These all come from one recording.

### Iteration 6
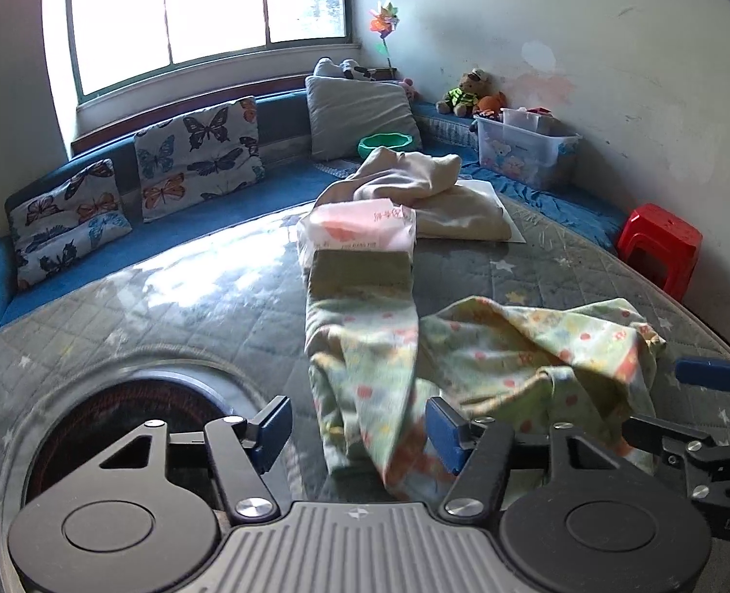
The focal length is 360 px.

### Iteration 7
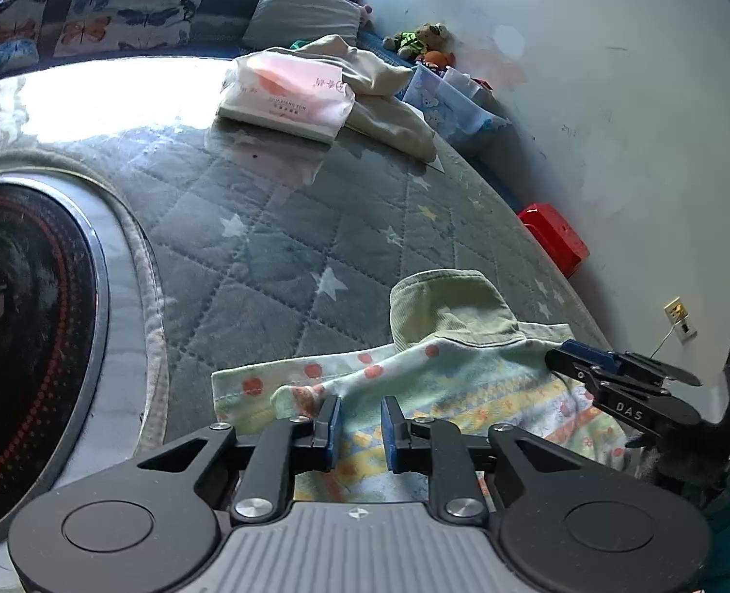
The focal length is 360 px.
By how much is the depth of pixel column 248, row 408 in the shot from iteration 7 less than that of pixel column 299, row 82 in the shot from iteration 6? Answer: 74.7 in
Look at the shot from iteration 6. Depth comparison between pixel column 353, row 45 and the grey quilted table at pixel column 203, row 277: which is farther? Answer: pixel column 353, row 45
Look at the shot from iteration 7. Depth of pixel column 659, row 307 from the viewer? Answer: 44.6 in
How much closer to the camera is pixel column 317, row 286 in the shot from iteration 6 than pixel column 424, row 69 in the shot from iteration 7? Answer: 38.4 in
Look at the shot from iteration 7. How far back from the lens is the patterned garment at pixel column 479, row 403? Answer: 7.4 in
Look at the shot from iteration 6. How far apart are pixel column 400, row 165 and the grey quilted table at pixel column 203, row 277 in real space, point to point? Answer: 12.7 in
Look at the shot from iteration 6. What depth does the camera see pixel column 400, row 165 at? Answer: 20.5 in
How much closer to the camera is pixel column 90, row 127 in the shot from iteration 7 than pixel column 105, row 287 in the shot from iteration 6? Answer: 7.7 in
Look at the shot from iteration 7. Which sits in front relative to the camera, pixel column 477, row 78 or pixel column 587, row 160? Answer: pixel column 587, row 160
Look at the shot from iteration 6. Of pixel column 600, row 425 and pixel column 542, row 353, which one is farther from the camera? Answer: pixel column 542, row 353
